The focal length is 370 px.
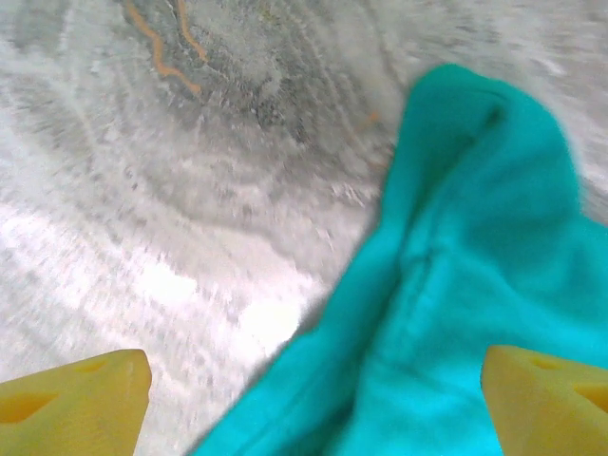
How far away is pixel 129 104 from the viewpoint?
10.7cm

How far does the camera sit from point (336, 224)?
12.1cm

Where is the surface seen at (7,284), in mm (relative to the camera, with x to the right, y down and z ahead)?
(-101, 19, 123)

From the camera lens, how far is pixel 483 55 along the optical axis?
0.347ft

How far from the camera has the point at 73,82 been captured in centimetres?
10.5

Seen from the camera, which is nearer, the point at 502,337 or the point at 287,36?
the point at 287,36

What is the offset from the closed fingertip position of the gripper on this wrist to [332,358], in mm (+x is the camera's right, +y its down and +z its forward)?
(7, 11, 38)

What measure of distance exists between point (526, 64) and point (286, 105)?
0.071 metres

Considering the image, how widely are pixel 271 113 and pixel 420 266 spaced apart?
0.067 m

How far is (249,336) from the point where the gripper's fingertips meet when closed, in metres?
0.046

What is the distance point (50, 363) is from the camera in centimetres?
13.4

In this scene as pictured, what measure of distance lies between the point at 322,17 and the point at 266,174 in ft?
0.152

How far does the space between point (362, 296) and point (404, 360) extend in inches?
1.06

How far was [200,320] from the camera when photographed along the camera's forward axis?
0.130 m

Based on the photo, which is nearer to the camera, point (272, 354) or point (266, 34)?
point (266, 34)

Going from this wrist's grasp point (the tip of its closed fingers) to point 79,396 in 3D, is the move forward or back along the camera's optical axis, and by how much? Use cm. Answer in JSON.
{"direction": "back", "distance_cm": 2.5}

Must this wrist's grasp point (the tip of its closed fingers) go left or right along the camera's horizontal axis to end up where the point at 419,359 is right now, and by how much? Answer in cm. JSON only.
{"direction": "right", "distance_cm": 3.7}

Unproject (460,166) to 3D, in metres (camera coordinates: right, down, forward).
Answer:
(0.046, -0.019, 0.112)

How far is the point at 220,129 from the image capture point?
11.0cm

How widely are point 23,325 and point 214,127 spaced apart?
0.320ft

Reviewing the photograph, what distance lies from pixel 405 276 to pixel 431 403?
0.169ft

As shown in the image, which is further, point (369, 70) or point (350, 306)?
point (350, 306)

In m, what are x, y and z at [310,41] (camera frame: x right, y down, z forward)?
(0.000, -0.052, 0.103)

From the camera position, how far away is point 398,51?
0.344 feet

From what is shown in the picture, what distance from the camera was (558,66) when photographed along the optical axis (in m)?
0.107
